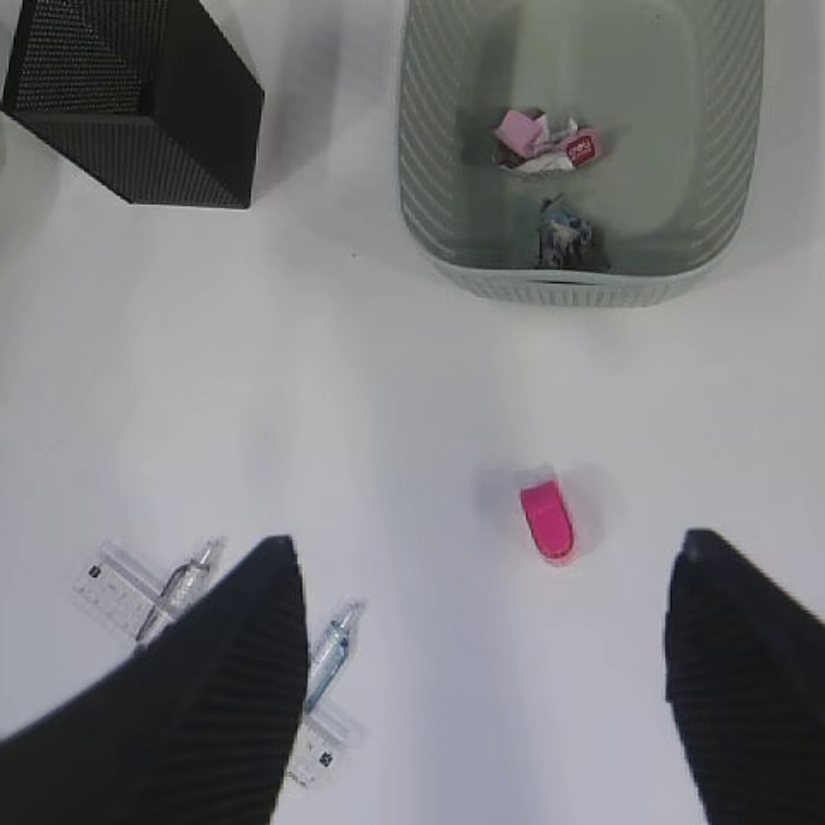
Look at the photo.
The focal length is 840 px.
[request] Which side of the fingers is the pink pencil sharpener on, and how far over, in centimetres?
[reply] right: 3.6 cm
[request] For the next grasp on the black pen holder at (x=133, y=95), shift left or shift right?
[reply] left
[request] Hey, is the green basket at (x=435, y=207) within 50 cm of your fingertips right now? Reply YES or NO.
[reply] YES
